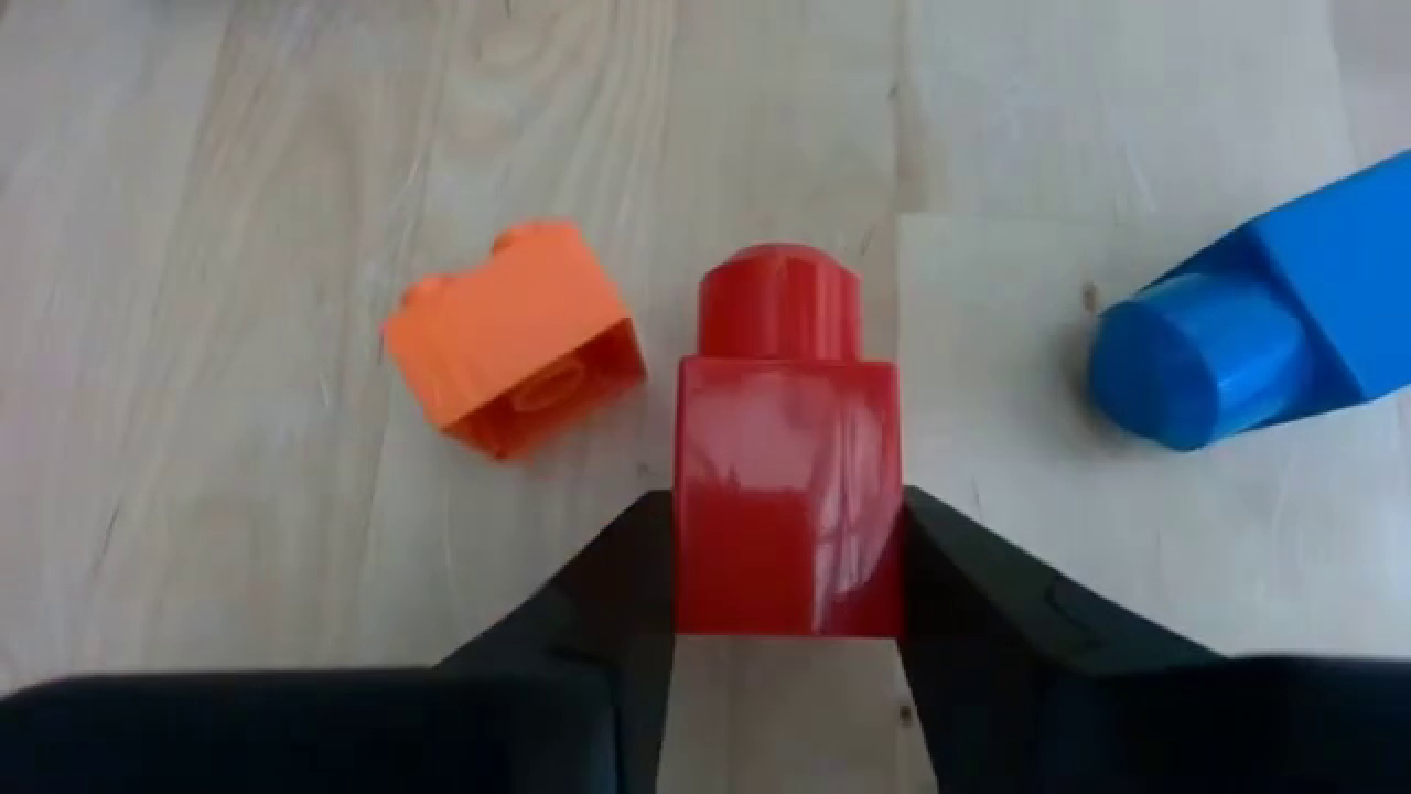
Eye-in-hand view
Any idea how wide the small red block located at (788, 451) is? 3.0 cm
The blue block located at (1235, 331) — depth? 10.4 cm
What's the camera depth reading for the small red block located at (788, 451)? 9.6 cm
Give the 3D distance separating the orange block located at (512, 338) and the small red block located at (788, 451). 4.2 cm
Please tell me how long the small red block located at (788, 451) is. 5.5 cm
